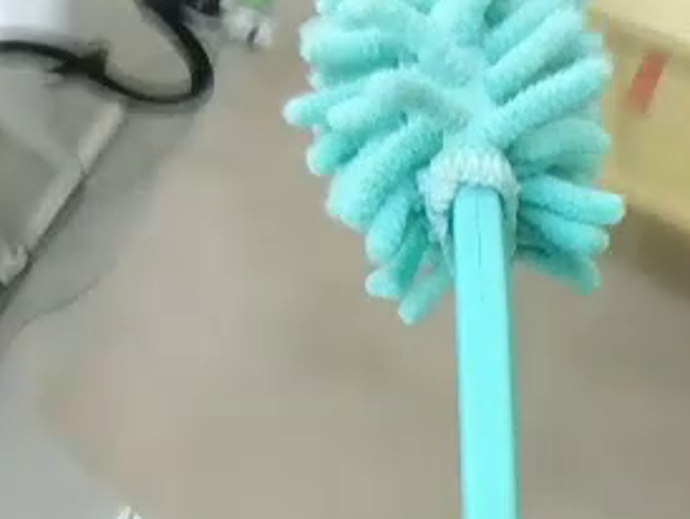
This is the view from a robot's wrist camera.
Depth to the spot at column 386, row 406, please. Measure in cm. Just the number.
77.4
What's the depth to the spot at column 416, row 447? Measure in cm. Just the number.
74.3
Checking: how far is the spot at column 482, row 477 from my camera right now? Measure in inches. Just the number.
5.5
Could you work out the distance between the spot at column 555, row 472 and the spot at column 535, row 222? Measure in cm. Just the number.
54.2
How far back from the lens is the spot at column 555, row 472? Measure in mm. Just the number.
673
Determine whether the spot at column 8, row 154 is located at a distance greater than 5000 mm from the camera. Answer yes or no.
no
